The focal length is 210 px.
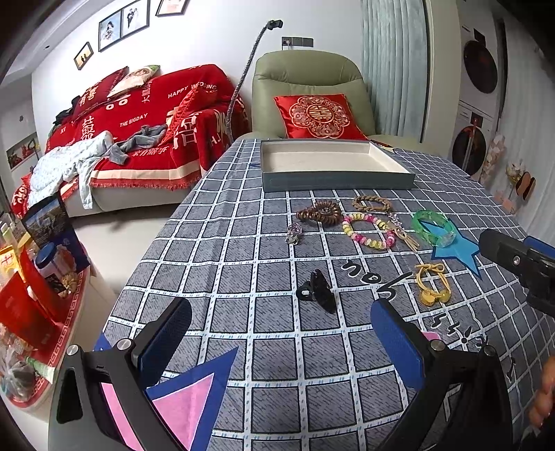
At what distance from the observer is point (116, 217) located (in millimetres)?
1306

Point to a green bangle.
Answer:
(434,228)

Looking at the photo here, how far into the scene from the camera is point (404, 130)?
1001 mm

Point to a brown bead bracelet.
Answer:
(321, 212)

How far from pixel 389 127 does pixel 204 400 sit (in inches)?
60.02

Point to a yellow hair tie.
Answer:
(433, 283)

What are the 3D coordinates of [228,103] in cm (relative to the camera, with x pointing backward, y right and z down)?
(-126.7, -36.5, -93.9)

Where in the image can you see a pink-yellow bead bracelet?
(368, 231)

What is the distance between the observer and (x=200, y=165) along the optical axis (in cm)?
93.1

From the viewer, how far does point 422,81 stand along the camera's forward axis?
2.471 ft

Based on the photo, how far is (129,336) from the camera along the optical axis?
0.491 ft

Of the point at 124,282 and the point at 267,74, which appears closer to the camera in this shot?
the point at 124,282

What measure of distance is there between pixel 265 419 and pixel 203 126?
1024 millimetres

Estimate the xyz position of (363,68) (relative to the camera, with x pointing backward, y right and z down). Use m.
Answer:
(-1.246, 0.683, -1.383)

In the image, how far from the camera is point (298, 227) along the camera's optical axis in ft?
0.866

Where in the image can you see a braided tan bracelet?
(372, 204)

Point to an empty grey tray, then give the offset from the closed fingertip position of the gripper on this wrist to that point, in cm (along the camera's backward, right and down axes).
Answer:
[333,180], offset (-20.7, 8.9, -12.8)

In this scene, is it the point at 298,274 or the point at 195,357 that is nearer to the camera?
the point at 195,357

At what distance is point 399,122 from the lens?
102.7 cm

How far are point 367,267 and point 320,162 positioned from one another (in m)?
0.296

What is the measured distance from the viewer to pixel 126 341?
0.061 meters

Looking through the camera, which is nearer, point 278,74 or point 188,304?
point 188,304

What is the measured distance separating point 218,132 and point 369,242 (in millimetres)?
950
